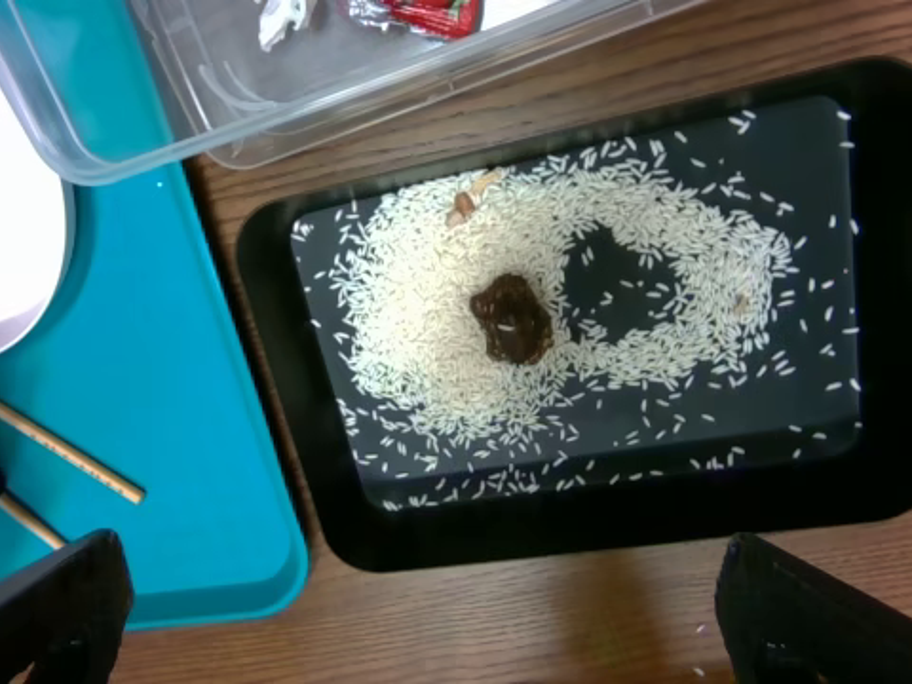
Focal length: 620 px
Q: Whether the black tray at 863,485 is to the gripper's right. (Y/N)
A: Y
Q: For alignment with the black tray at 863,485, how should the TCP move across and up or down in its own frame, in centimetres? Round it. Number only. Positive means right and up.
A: [21, -11]
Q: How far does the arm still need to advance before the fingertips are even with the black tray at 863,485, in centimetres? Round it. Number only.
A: 16
